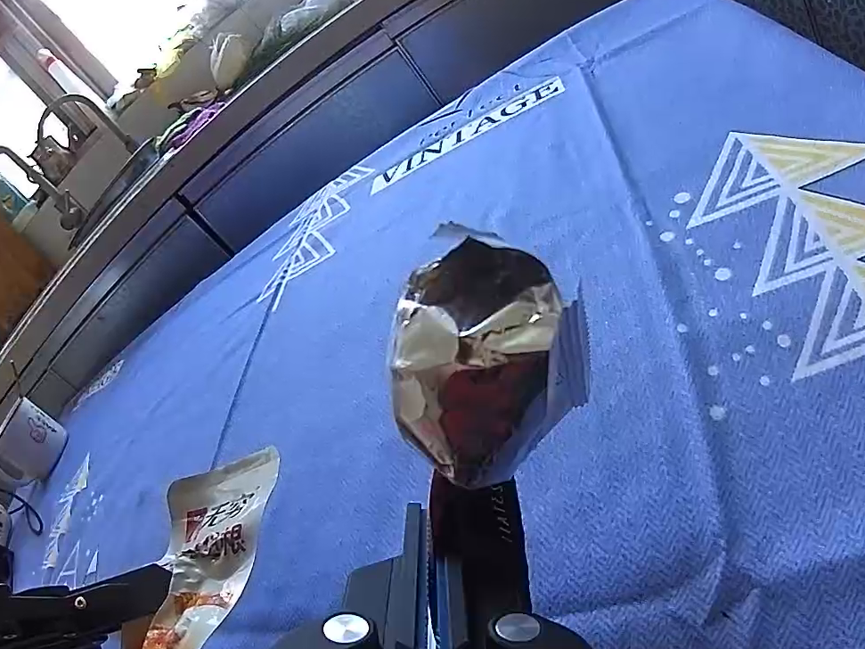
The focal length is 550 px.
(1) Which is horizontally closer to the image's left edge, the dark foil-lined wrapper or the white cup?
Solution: the white cup
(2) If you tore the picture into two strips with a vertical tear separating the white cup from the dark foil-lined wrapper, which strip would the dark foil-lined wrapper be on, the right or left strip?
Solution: right
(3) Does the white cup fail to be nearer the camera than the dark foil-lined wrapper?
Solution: yes
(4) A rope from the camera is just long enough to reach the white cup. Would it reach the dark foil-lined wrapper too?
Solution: yes
